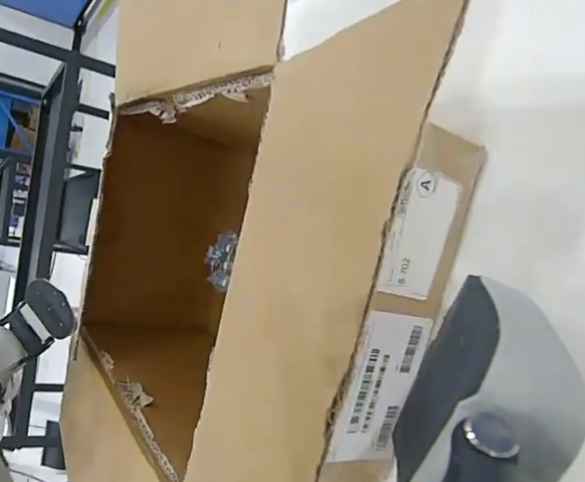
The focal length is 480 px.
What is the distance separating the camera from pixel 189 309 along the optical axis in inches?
21.75

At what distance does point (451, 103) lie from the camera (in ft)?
1.146

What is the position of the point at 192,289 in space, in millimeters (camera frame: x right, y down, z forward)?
(-118, 61, 549)

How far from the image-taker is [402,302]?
0.305 meters

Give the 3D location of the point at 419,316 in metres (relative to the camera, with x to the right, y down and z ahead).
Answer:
(0.078, 0.050, 0.318)

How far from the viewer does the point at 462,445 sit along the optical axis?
75 mm

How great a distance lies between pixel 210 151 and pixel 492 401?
1.574 feet

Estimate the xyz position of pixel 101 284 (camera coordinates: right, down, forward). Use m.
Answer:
(-0.204, 0.050, 0.493)

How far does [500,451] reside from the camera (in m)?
0.075

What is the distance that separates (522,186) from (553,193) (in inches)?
0.74

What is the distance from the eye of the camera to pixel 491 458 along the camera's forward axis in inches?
2.91

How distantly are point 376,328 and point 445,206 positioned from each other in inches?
3.39

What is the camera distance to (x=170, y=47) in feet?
1.138

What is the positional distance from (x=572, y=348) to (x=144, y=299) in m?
0.402

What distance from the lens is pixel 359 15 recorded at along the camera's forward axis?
1.452 ft

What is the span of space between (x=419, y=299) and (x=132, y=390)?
237 millimetres

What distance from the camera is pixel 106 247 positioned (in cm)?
48.7
